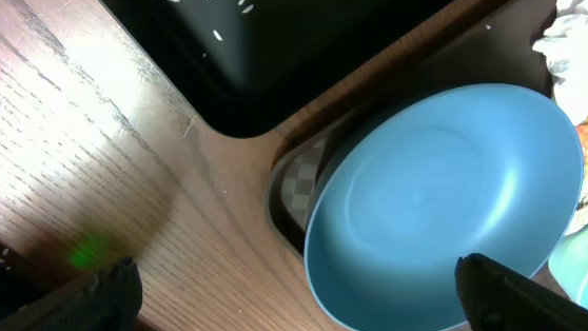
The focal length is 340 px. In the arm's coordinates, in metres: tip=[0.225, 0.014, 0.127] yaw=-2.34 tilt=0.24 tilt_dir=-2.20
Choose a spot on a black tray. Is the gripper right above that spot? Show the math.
Black tray: at (250, 77)
Going straight down, the gripper lands at: (252, 141)
Gap right in the picture ≈ 0.004 m
Gap up in the picture ≈ 0.026 m
Picture right, in the arm's axes = (cos(yaw), sin(yaw)) = (cos(-2.34), sin(-2.34)) = (-0.696, -0.718)
Picture up, in the arm's axes = (-sin(yaw), cos(yaw)) = (0.718, -0.696)
Move = gap right * picture right + gap up * picture up = 0.004 * (-0.696, -0.718) + 0.026 * (0.718, -0.696) = (0.016, -0.021) m
New position = tip + move = (0.225, 0.014) + (0.016, -0.021) = (0.241, -0.007) m
Length of the move = sqrt(0.016^2 + (-0.021)^2) = 0.026 m
Lined up (within 0.02 m)? 0.026 >= 0.02, so no
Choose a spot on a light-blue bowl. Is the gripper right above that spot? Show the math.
Light-blue bowl: at (454, 185)
Going straight down, the gripper lands at: (252, 141)
Gap right in the picture ≈ 0.160 m
Gap up in the picture ≈ -0.063 m
Picture right, in the arm's axes = (cos(yaw), sin(yaw)) = (cos(-2.34), sin(-2.34)) = (-0.696, -0.718)
Picture up, in the arm's axes = (-sin(yaw), cos(yaw)) = (0.718, -0.696)
Move = gap right * picture right + gap up * picture up = 0.160 * (-0.696, -0.718) + (-0.063) * (0.718, -0.696) = (-0.157, -0.071) m
New position = tip + move = (0.225, 0.014) + (-0.157, -0.071) = (0.068, -0.057) m
Length of the move = sqrt((-0.157)^2 + (-0.071)^2) = 0.172 m
Lined up (within 0.02 m)? 0.172 >= 0.02, so no
